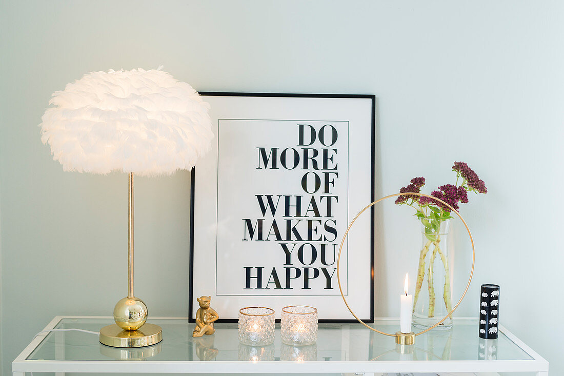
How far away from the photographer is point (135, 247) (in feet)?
4.64

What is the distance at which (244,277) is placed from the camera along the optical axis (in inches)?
54.4

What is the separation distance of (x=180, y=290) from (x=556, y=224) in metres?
1.22

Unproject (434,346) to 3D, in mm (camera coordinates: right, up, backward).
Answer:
(410, -426, -1212)

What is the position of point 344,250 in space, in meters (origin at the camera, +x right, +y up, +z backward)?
(0.19, -0.19, -1.39)

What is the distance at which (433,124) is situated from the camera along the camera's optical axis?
1439mm

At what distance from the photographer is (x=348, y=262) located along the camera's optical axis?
1.39 meters

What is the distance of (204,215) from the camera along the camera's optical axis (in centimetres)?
138

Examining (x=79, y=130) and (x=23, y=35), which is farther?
(x=23, y=35)

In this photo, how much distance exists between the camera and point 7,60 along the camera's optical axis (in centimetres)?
137

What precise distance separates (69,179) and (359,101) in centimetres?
93

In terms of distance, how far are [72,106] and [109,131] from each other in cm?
14

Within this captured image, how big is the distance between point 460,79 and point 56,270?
1.41m

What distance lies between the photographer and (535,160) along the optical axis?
4.76 ft

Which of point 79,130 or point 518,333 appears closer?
point 79,130

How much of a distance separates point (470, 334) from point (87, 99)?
3.99 ft

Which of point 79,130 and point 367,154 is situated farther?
point 367,154

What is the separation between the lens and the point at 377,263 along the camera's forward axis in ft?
4.73

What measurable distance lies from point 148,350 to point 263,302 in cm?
37

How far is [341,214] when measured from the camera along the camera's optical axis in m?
1.40

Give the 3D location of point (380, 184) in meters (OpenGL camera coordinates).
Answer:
(0.32, 0.01, -1.44)
